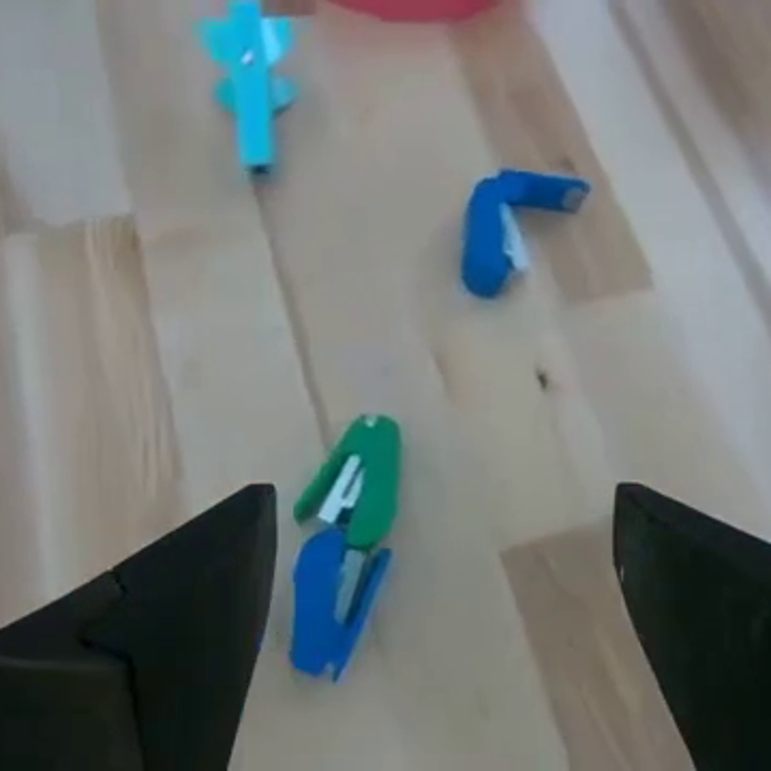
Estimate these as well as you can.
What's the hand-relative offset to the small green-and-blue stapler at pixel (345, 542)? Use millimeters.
Approximately 22 millimetres to the left, 51 millimetres down and 73 millimetres forward.
